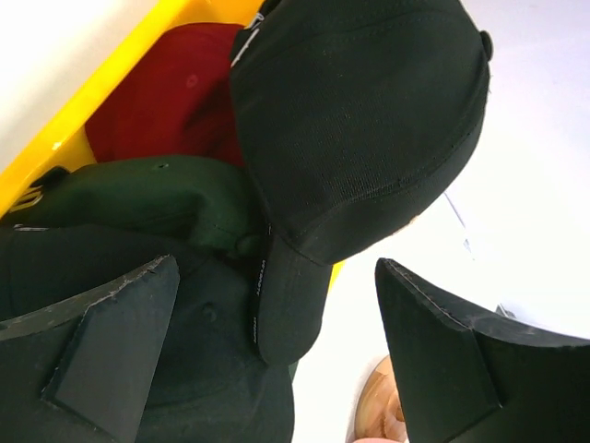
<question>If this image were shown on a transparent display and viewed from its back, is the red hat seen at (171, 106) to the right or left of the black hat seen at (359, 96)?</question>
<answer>right</answer>
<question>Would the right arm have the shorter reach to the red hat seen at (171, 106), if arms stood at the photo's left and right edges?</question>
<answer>no</answer>
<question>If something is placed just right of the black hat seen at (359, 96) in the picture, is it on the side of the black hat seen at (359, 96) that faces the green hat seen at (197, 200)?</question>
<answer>no</answer>
